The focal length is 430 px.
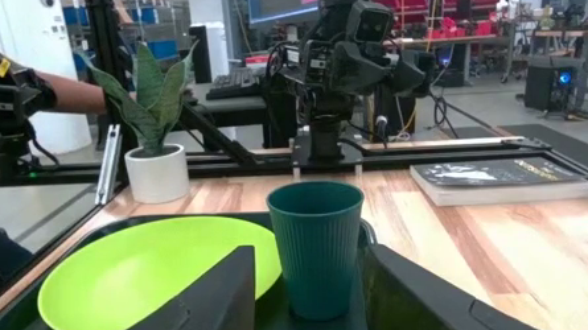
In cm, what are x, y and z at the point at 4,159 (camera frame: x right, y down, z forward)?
(-54.9, -1.2, 77.5)

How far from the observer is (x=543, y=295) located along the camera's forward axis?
39.2 centimetres

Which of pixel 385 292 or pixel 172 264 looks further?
pixel 172 264

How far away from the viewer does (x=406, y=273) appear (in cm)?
8.5

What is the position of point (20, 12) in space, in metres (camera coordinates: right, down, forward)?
(-2.308, -1.284, 3.523)

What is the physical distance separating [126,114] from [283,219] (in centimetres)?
41.0

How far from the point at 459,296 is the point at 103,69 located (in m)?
0.754

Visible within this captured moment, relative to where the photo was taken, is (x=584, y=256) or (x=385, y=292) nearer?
(x=385, y=292)

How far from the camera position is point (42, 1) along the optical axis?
11.946 feet

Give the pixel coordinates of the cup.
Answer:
[313,248]

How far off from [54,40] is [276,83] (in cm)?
360.1

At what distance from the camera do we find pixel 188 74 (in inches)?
24.87

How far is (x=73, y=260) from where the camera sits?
44.9cm

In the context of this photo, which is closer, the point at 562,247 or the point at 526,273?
the point at 526,273

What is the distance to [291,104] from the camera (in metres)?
1.151

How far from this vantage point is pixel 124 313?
15.07 inches

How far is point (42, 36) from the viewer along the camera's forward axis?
365.6 cm
